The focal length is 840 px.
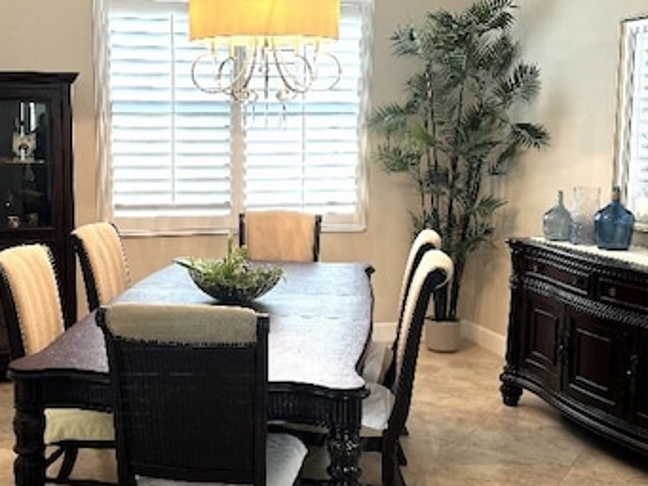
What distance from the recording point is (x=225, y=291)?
3.28 meters

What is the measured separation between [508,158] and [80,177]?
8.79 feet

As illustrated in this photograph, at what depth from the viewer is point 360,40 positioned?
5595mm

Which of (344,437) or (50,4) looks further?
(50,4)

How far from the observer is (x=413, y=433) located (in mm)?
4181

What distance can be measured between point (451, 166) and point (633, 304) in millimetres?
1998

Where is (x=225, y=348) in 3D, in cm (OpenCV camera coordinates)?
(-26, 28, 220)

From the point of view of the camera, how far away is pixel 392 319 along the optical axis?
5957 mm

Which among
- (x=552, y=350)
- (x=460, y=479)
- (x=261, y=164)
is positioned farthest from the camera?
(x=261, y=164)

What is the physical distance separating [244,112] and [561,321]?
234cm

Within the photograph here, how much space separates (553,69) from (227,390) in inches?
139

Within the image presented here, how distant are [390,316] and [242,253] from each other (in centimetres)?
274

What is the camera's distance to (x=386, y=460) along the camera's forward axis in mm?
3133

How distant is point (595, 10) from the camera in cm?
469

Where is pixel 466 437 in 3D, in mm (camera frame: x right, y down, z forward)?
(672, 932, 4181)

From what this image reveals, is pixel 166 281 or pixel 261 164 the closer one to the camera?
pixel 166 281

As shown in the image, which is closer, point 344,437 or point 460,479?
point 344,437

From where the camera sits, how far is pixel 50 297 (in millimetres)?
3150

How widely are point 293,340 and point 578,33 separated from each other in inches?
114

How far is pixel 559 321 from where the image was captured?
14.1 ft

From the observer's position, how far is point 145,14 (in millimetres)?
5104

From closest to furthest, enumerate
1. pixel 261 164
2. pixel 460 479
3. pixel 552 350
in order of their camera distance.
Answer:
pixel 460 479 → pixel 552 350 → pixel 261 164

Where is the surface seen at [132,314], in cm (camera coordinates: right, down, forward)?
(-51, 19, 220)
